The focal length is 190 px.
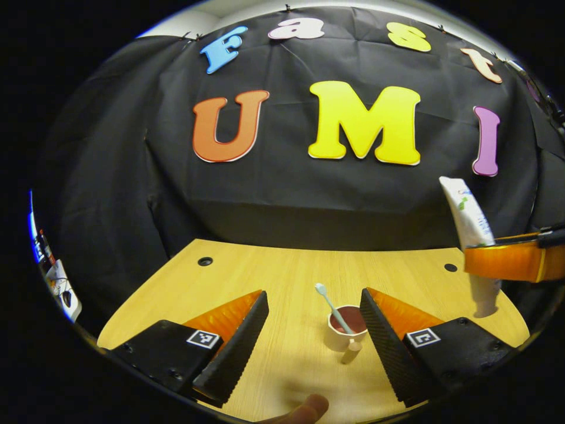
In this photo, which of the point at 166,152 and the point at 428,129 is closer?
the point at 428,129

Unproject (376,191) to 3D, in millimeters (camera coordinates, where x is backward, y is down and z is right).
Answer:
(-529, -74, 289)

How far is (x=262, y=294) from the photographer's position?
0.462 ft

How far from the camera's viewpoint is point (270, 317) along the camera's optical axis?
1.192 ft

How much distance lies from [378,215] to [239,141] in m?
0.529

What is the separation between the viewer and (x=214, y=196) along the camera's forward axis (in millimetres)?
631

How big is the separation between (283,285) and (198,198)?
1.469ft

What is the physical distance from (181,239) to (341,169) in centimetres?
70.1

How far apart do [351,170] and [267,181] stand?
26.2cm

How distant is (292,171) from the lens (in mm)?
566

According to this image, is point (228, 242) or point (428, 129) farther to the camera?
point (228, 242)

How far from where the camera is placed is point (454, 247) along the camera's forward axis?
0.521 m

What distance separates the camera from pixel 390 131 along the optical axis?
0.456 m

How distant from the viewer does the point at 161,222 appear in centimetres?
69.6

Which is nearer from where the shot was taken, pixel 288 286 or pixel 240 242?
pixel 288 286

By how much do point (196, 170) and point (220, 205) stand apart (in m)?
0.170

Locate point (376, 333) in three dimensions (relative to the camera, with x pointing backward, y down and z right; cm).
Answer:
(-8.6, 8.9, 5.5)

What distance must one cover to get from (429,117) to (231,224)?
0.798m

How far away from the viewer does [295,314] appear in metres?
0.369

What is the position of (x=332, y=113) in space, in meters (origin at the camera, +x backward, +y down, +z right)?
(-0.490, -0.343, 0.137)

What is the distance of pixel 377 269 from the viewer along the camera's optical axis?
49.7 cm
